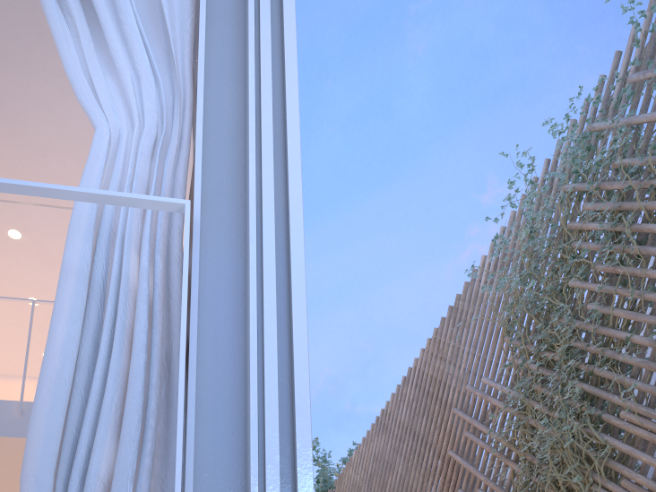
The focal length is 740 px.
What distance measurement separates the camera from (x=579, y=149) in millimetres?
3740

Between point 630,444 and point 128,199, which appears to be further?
point 630,444

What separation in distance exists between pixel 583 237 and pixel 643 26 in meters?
0.82

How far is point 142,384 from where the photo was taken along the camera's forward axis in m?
1.05

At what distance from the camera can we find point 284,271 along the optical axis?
3.78 feet

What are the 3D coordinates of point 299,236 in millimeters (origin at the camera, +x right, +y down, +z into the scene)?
(-41, -11, 1168)

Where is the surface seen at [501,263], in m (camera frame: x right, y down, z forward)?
(0.95, 0.10, 4.35)

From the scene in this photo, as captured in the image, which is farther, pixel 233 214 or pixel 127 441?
pixel 233 214

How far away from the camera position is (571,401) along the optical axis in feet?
10.2

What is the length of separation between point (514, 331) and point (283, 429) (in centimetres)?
315

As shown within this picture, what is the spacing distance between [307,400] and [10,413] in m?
2.30

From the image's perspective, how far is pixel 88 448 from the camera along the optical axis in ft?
3.29

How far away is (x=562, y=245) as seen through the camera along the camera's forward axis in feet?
11.9

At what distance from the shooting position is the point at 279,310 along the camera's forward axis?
1.10 m

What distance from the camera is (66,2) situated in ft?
5.22

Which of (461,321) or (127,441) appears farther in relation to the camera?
(461,321)

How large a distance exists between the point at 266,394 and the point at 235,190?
1.41ft

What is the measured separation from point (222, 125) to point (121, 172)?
0.61 feet

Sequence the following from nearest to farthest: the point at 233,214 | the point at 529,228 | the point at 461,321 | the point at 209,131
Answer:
the point at 233,214, the point at 209,131, the point at 529,228, the point at 461,321

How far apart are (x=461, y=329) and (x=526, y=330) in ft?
3.17

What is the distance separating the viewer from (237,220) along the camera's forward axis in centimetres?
126

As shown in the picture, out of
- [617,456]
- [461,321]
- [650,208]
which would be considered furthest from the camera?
[461,321]

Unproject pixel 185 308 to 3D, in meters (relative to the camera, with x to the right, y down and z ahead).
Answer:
(-0.18, 0.08, 1.01)
